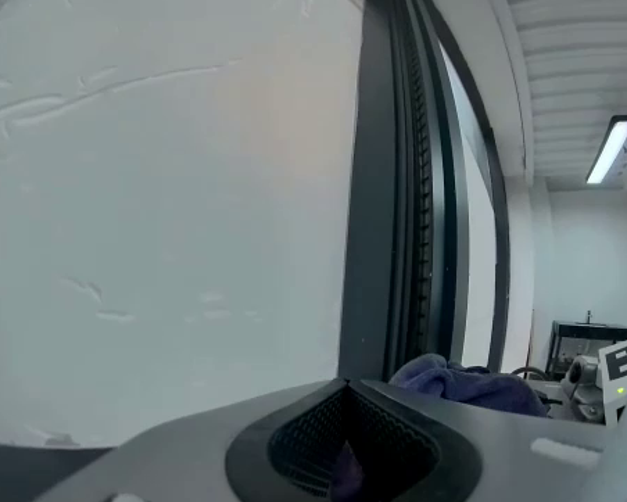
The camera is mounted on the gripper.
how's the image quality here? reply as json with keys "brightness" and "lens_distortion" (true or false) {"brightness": "fairly well lit", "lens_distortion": true}
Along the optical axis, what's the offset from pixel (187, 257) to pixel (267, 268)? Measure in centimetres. 3 centimetres
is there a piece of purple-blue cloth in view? yes, near the bottom right
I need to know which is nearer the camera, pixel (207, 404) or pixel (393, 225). pixel (207, 404)
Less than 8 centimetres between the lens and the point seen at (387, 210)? nope
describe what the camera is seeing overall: a big pale, slightly wrinkled panel fills the left side, with a dark frame running up its right edge. on the right there's a white room with a ribbed ceiling, a bright ceiling light and a dark table in the back. the grey and black gripper sits along the bottom, with a bunched purple-blue cloth just beyond it.
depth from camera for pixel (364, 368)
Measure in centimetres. 16 centimetres
